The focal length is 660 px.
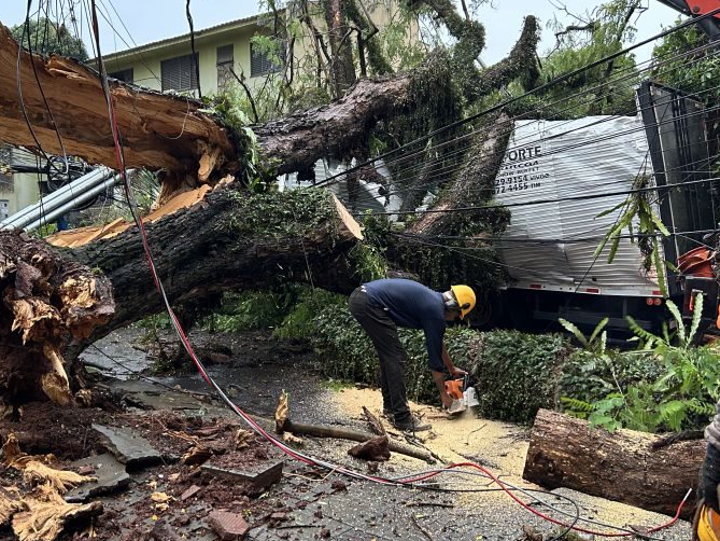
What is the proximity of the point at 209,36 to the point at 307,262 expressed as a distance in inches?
715

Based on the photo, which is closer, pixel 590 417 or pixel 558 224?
pixel 590 417

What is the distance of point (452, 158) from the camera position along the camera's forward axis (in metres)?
9.91

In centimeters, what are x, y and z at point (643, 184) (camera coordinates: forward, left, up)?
(647, -272, 82)

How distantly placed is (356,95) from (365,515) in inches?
264

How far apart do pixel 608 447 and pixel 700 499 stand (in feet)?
6.47

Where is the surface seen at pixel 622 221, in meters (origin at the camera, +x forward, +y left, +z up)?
(6.20, -2.42, 0.45)

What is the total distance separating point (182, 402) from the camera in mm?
6178

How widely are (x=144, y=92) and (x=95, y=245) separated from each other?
149 centimetres

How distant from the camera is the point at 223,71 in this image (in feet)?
79.0

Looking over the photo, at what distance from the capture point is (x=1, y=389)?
4377 mm

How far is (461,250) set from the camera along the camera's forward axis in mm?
9490

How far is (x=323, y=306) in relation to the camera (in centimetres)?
922

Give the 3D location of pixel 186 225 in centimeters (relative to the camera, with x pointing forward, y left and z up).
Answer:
(651, 173, 44)

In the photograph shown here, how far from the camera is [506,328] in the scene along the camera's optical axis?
10.4 meters

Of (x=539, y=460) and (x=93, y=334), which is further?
(x=93, y=334)

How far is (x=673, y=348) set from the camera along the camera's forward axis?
5.44 m

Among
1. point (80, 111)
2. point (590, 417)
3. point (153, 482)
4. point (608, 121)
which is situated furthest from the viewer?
point (608, 121)

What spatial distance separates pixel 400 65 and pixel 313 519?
36.4ft

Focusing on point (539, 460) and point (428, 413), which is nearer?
point (539, 460)

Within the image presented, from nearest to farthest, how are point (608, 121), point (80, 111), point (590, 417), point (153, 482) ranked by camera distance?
point (153, 482)
point (590, 417)
point (80, 111)
point (608, 121)

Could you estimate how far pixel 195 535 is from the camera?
11.2 feet

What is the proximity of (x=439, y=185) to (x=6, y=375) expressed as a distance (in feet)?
22.7
